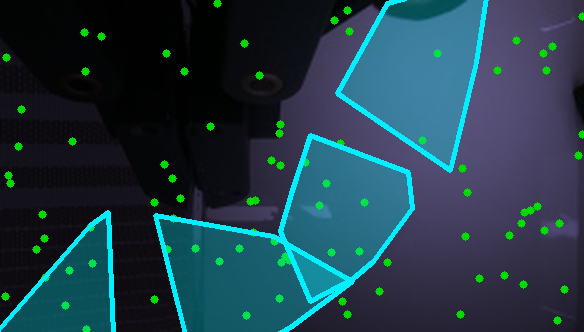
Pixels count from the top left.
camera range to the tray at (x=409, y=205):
17.0 centimetres.
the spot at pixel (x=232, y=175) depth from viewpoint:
8.9 centimetres.
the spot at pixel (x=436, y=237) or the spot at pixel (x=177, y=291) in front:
The spot at pixel (x=436, y=237).
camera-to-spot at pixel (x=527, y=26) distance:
17.9 centimetres.
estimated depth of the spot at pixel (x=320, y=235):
15.3 centimetres.
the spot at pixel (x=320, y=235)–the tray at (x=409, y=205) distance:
3.5 centimetres.
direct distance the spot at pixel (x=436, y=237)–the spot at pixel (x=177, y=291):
17.2 centimetres.
